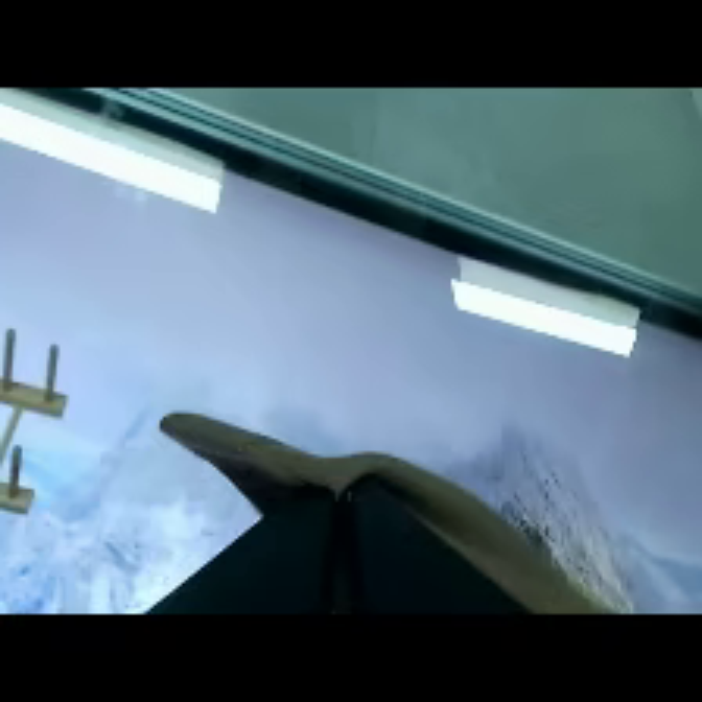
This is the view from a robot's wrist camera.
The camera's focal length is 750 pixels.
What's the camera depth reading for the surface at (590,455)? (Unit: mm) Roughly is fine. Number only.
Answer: 939
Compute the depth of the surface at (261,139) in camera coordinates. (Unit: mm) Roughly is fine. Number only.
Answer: 1008
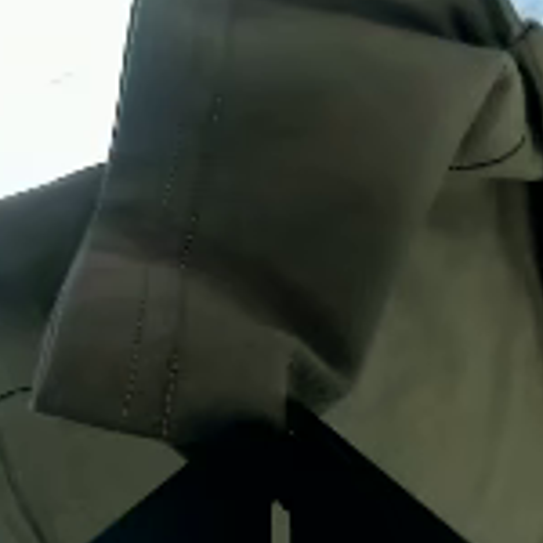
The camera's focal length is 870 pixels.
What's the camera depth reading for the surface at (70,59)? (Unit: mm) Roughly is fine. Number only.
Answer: 225
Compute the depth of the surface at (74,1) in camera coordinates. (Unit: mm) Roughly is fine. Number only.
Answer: 219
